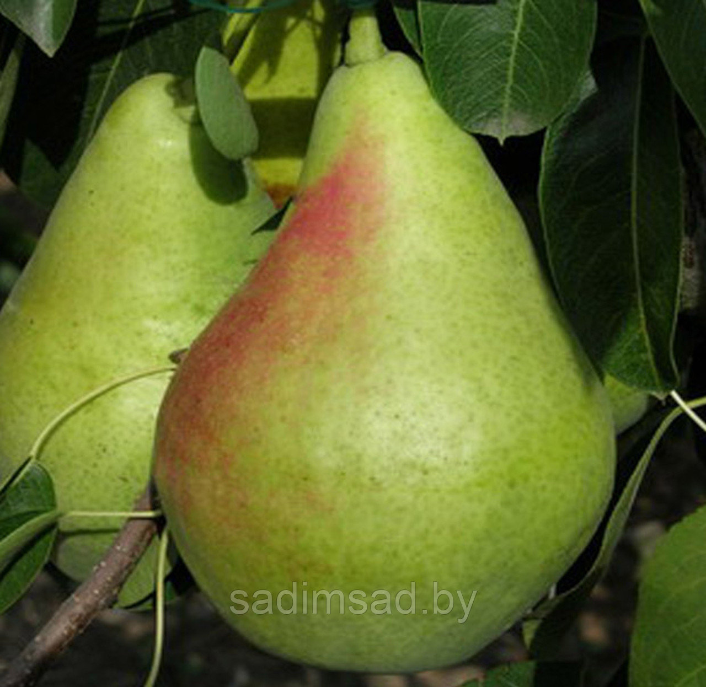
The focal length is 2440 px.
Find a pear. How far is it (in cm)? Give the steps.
Pixel: (386, 404)
Edge pixels: (366, 666), (406, 58)
Apparent size = √((406 − 366)² + (666 − 58)²) = 609 px
Real size ≈ 10.8 cm
Distance from the camera = focal length × real size / apparent size = 2440 × 10.8 / 609 = 43.3 cm
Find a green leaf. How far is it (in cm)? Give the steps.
Pixel: (618, 216)
Edge pixels: (613, 41), (627, 382)
Apparent size = √((627 − 613)² + (382 − 41)²) = 341 px
Real size ≈ 6.2 cm
Distance from the camera = focal length × real size / apparent size = 2440 × 6.2 / 341 = 44.4 cm
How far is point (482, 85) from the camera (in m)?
0.437
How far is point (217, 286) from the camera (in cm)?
48.1
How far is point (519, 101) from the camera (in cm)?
43.4
